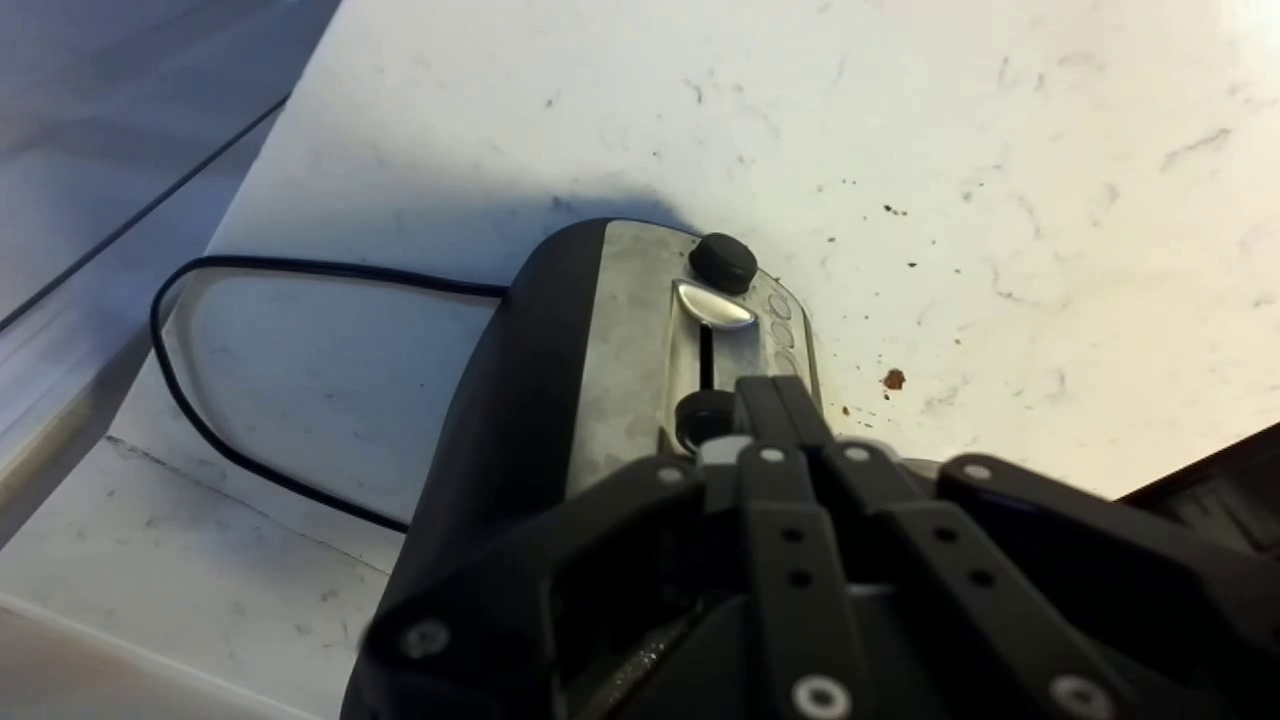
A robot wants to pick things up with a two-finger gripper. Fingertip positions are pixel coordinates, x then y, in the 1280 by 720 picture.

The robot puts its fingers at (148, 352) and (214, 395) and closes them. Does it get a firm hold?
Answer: No

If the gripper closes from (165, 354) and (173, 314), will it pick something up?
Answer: No

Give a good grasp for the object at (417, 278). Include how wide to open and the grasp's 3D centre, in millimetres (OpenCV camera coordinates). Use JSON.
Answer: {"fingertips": [[166, 256], [209, 282]], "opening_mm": 22, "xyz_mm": [-234, -48, 376]}

